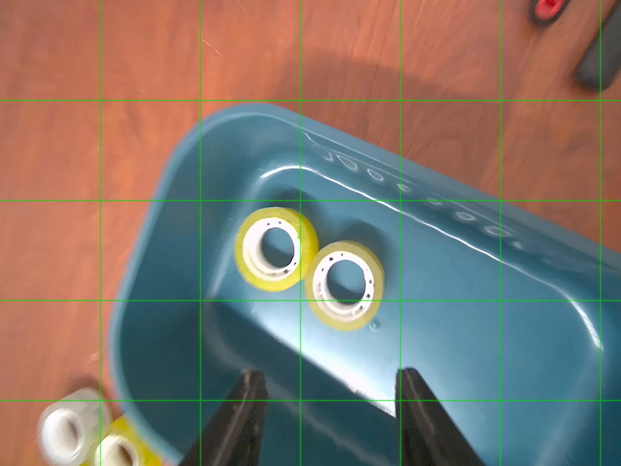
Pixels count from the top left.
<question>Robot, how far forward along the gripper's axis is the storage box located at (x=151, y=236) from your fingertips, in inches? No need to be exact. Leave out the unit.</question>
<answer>3</answer>
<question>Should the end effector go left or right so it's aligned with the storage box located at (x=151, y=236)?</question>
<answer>left</answer>
